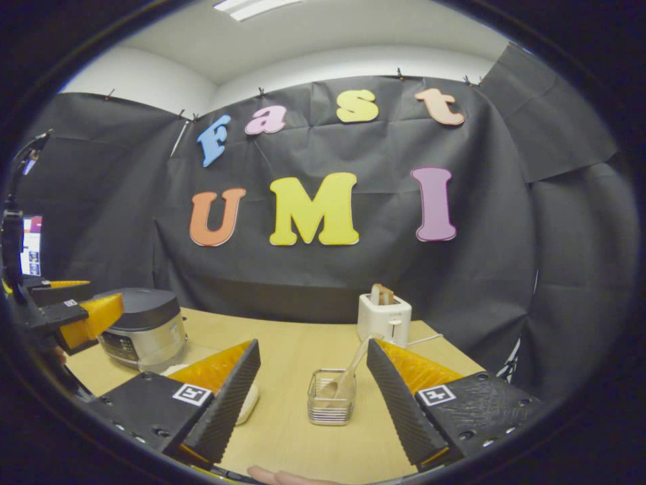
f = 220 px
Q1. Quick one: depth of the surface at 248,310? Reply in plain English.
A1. About 891 mm from the camera.

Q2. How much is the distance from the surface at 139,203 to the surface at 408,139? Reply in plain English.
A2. Approximately 1364 mm.

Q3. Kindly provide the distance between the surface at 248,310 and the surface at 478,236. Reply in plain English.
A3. ~1018 mm

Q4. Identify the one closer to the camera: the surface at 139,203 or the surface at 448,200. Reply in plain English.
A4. Should be the surface at 448,200.

